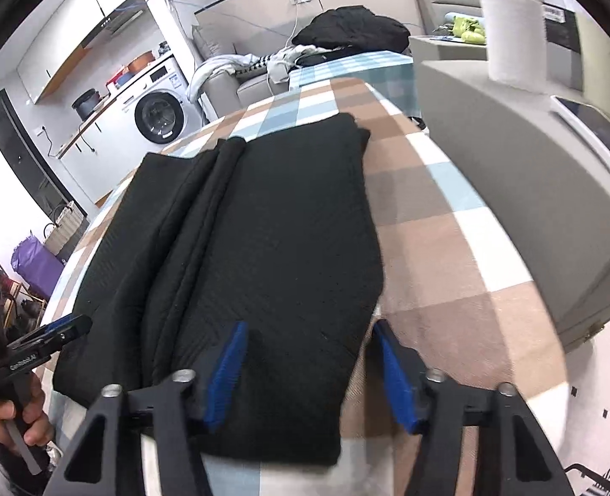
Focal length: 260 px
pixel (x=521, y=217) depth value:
20.4 cm
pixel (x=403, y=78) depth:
95.6 cm
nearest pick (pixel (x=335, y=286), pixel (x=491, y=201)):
pixel (x=335, y=286)
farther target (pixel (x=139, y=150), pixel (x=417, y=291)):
pixel (x=139, y=150)
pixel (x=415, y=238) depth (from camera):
16.7 cm
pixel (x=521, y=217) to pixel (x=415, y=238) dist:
16.3 cm
